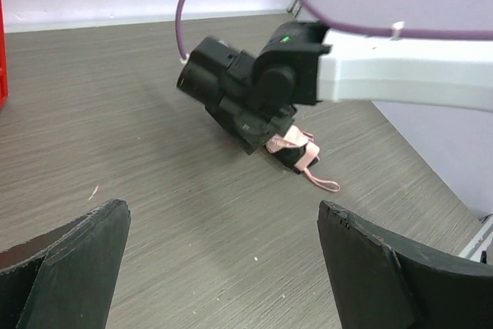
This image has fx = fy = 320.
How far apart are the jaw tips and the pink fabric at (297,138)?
15.6 inches.
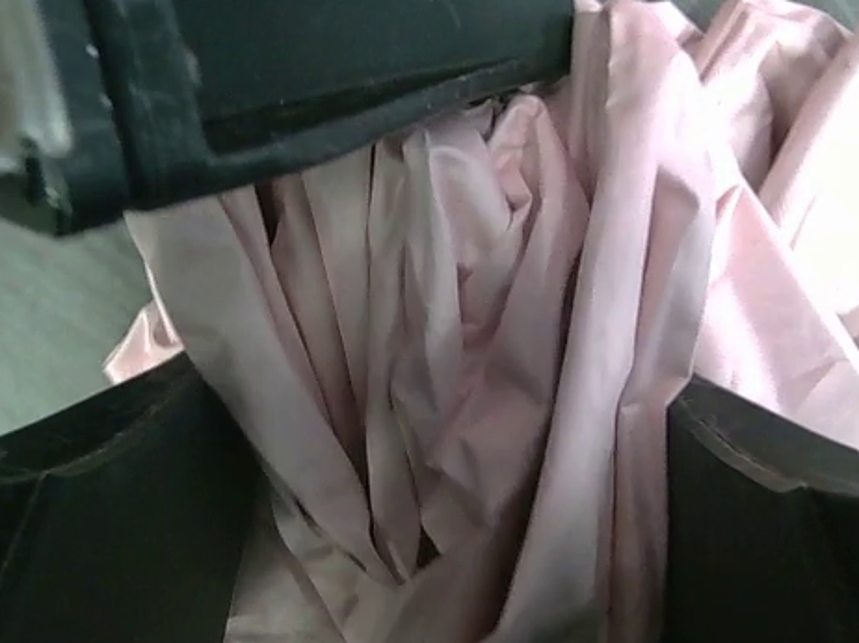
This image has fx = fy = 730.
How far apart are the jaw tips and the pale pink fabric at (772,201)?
2.7 inches.
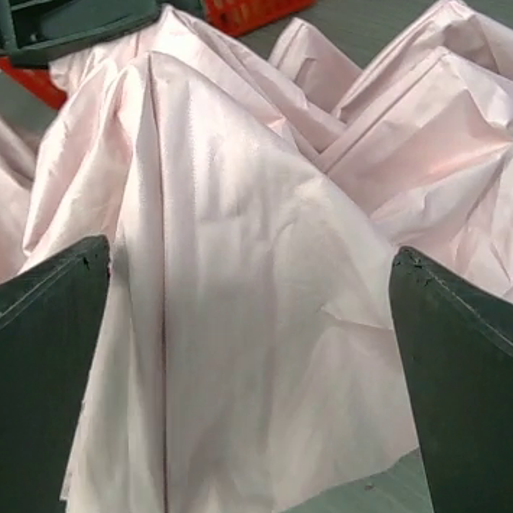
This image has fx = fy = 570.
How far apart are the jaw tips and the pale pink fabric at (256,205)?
0.7 inches.
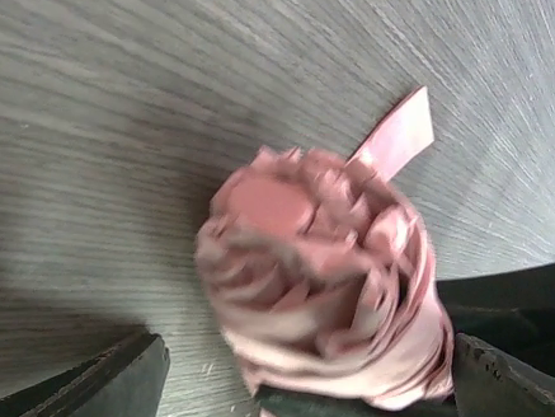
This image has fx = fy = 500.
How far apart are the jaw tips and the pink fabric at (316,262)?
1.7 inches.
